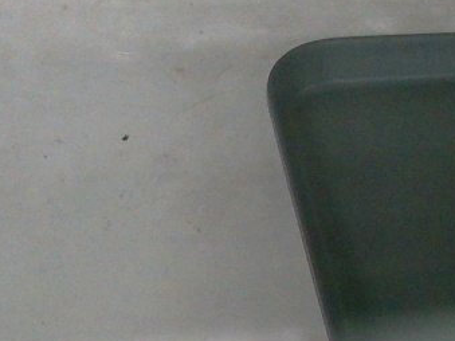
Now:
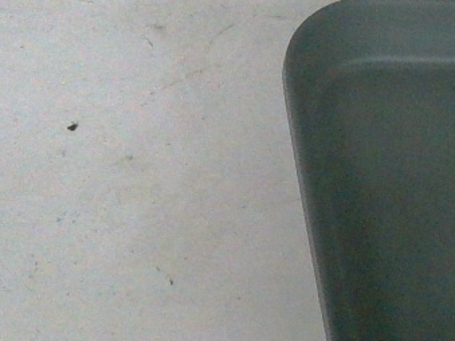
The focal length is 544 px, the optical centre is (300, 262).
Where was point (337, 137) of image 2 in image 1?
[307, 134]
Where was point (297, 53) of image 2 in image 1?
[275, 80]
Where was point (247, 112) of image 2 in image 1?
[244, 122]
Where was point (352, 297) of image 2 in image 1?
[317, 230]
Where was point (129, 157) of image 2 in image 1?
[165, 155]
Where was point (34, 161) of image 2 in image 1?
[101, 161]
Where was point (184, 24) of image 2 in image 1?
[197, 67]
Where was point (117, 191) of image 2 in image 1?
[158, 176]
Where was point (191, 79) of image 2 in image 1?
[204, 103]
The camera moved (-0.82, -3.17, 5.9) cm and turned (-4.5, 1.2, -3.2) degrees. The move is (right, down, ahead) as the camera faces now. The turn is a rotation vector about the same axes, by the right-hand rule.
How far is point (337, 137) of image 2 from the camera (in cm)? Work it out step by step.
Same point in image 1: (307, 134)
Lens distortion: small
Corrected for the turn = (307, 134) rotated by (4.5, -1.2, 3.2) degrees = (304, 88)
Shift in y = 88 - 137 = -49 px
Pixels from centre = 88 - 262 = -174 px
Depth = (focal length * move down - pixels from centre * move ahead) / shift = (544 * (-3.17) - (-174) * 5.9) / (-49) = (-1724.48 - (-1026.6)) / (-49) = -697.88 / (-49) = 14.2 cm
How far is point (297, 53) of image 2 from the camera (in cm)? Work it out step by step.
Same point in image 1: (275, 80)
Lens distortion: small
Corrected for the turn = (275, 80) rotated by (4.5, -1.2, 3.2) degrees = (274, 29)
Shift in y = 29 - 53 = -24 px
Pixels from centre = 29 - 262 = -233 px
Depth = (focal length * move down - pixels from centre * move ahead) / shift = (544 * (-3.17) - (-233) * 5.9) / (-24) = (-1724.48 - (-1374.7)) / (-24) = -349.78 / (-24) = 14.6 cm
